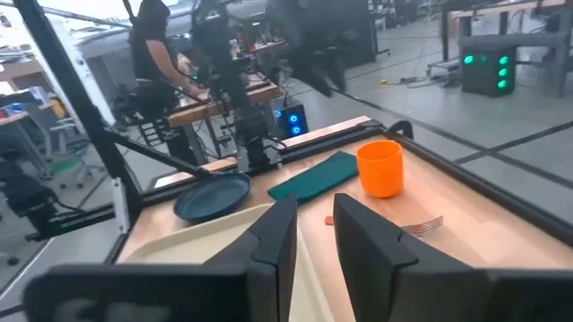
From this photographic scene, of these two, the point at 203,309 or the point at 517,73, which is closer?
the point at 203,309

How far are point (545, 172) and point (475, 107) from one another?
1.324 meters

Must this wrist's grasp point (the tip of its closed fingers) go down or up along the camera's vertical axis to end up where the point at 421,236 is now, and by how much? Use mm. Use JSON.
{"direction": "down", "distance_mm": 107}

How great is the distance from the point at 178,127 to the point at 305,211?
72.42 inches

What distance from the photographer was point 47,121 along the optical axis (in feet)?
12.840

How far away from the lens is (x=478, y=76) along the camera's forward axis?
10.329 feet

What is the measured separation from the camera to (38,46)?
0.623m

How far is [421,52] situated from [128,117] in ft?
15.897

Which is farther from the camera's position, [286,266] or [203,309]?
[286,266]

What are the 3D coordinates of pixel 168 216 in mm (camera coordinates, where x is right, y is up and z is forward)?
(-300, -147, 742)

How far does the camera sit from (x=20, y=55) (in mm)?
4065

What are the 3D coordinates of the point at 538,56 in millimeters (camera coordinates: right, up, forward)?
(2594, 1046, 2931)

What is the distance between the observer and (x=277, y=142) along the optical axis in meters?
0.895

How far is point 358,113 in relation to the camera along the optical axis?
3.602m

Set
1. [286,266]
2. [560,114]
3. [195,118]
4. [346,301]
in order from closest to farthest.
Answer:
[286,266] < [346,301] < [195,118] < [560,114]

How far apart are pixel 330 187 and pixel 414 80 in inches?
164.99

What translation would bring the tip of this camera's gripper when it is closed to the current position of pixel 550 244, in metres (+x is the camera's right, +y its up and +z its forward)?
(0.350, -0.098, 0.281)

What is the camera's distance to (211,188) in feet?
2.560

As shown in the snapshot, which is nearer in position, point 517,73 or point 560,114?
point 560,114

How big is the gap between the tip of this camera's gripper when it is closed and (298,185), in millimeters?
589

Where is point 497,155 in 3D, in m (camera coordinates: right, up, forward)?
(1.544, 0.027, 2.085)

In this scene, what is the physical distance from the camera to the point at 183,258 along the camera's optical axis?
22.27 inches

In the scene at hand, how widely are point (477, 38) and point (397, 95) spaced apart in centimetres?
107.0

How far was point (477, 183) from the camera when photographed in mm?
524

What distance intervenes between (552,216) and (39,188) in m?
1.101

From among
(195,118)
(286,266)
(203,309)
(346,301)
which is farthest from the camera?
(195,118)

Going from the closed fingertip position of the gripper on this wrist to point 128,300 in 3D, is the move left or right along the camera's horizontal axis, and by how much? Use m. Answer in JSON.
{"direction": "left", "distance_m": 0.030}
